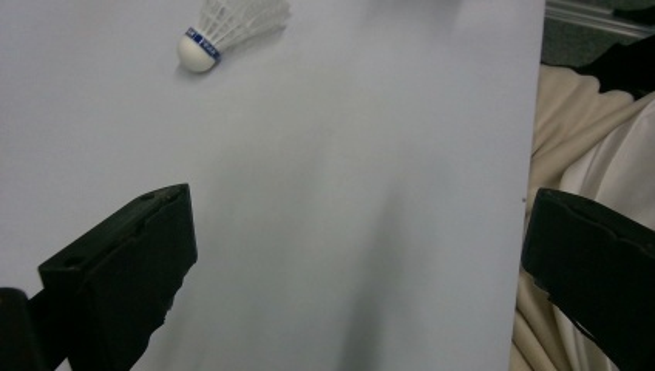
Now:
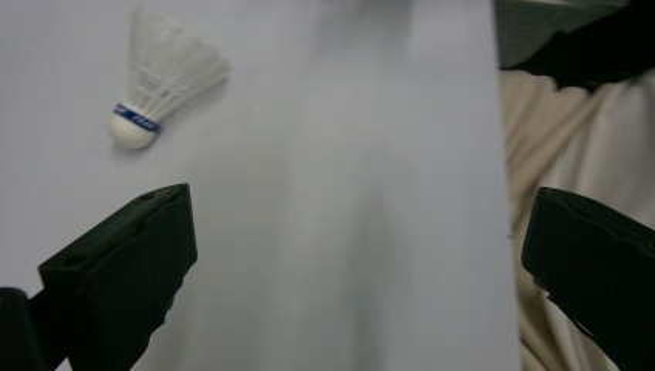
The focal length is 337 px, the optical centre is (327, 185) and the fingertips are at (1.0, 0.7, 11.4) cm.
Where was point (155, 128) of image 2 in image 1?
[216, 56]
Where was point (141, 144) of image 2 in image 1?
[202, 68]
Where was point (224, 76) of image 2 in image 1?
[283, 23]
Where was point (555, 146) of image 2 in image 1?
[589, 140]
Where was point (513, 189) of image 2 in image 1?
[533, 183]
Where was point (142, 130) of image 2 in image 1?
[206, 55]
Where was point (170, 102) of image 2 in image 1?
[233, 35]
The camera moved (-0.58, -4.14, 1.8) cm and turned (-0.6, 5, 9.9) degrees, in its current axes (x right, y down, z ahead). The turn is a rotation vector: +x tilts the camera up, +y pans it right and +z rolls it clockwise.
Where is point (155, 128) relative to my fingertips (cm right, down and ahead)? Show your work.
Same point in image 1: (216, 56)
Lens distortion: small
Corrected for the turn = (216, 56) rotated by (0.6, -5, -9.9) degrees = (160, 72)
Shift in y = 72 - 128 = -56 px
Pixels from centre = 72 - 185 = -113 px
Depth = (focal length · move down - pixels from centre · move ahead) / shift = (337 · (-4.14) - (-113) · 1.8) / (-56) = (-1395.18 - (-203.4)) / (-56) = -1191.78 / (-56) = 21.3 cm
Right of the camera = (x - centre x) · depth / focal length = (155 - 327) · 21.3 / 337 = -10.9 cm
Down from the camera = (y - centre y) · depth / focal length = (128 - 185) · 21.3 / 337 = -3.6 cm
Offset = (right, down, depth) - fingertips = (-10.9, -3.6, 21.3) - (1.0, 0.7, 11.4) = (-11.9, -4.3, 9.9) cm
Would the fingertips close on that exact spot? no
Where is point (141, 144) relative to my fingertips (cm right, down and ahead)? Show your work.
Same point in image 1: (202, 68)
Lens distortion: small
Corrected for the turn = (202, 68) rotated by (0.6, -5, -9.9) degrees = (147, 86)
Shift in y = 86 - 144 = -58 px
Pixels from centre = 86 - 185 = -99 px
Depth = (focal length · move down - pixels from centre · move ahead) / shift = (337 · (-4.14) - (-99) · 1.8) / (-58) = (-1395.18 - (-178.2)) / (-58) = -1216.98 / (-58) = 21.0 cm
Right of the camera = (x - centre x) · depth / focal length = (141 - 327) · 21.0 / 337 = -11.6 cm
Down from the camera = (y - centre y) · depth / focal length = (144 - 185) · 21.0 / 337 = -2.6 cm
Offset = (right, down, depth) - fingertips = (-11.6, -2.6, 21.0) - (1.0, 0.7, 11.4) = (-12.6, -3.3, 9.6) cm
Would the fingertips close on that exact spot? no
